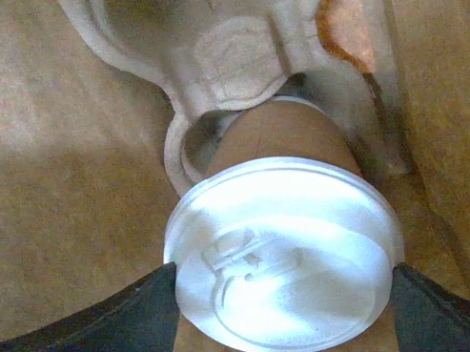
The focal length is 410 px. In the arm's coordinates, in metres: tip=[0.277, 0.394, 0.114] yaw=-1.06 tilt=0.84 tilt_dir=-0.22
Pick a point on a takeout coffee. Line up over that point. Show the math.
Takeout coffee: at (284, 248)
Where the gripper would land: (284, 270)
Gap right in the picture ≈ -0.009 m
Gap up in the picture ≈ 0.014 m
Picture right, in the arm's axes = (cos(yaw), sin(yaw)) = (cos(-1.06), sin(-1.06)) = (0.489, -0.872)
Picture up, in the arm's axes = (-sin(yaw), cos(yaw)) = (0.872, 0.489)
Move = gap right · picture right + gap up · picture up = -0.009 · (0.489, -0.872) + 0.014 · (0.872, 0.489) = (0.008, 0.015) m
Target = tip + move = (0.277, 0.394) + (0.008, 0.015) = (0.285, 0.409) m
Length of the move = √(0.008² + 0.015²) = 0.017 m
Lined up before moving (within 0.02 m)? 0.017 < 0.02, so yes
